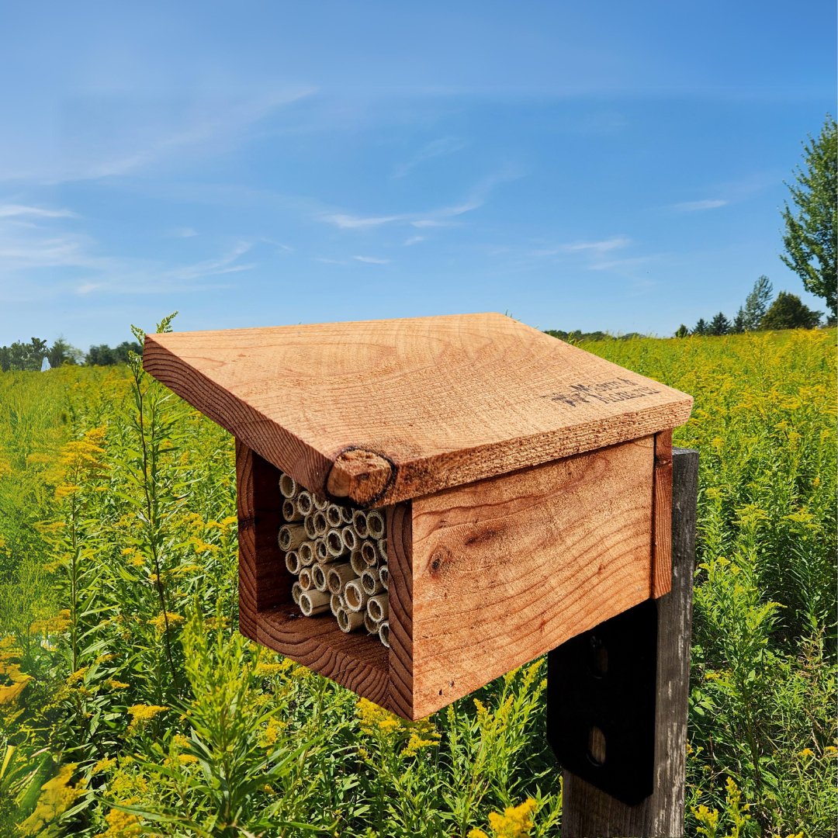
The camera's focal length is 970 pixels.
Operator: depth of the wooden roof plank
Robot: approx. 50.4 cm
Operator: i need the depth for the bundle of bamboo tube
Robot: approx. 55.5 cm
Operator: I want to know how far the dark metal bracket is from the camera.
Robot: approx. 65.2 cm
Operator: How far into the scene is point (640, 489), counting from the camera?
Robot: approx. 60.7 cm
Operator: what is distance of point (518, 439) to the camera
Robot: approx. 49.1 cm
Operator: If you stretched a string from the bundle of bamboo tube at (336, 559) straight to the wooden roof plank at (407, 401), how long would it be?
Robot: approx. 11.0 cm
